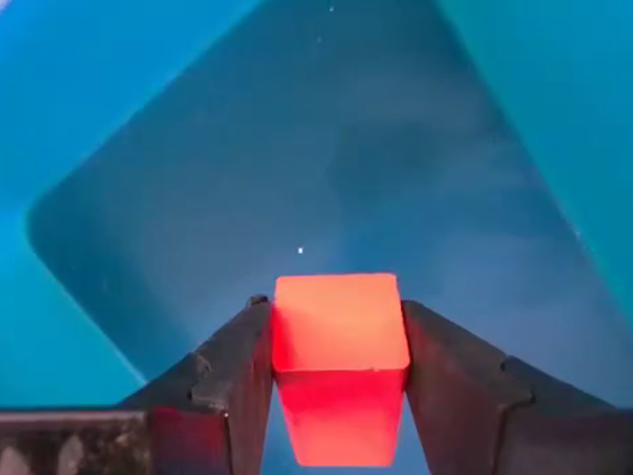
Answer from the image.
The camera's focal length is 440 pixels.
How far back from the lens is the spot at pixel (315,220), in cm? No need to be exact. 15 cm
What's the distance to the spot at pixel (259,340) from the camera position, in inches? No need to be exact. 3 in
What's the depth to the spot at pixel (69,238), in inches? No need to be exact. 6 in
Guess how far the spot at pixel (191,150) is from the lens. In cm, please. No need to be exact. 15 cm
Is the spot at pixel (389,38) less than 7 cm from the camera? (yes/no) no
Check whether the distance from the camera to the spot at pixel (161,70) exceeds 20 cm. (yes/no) no
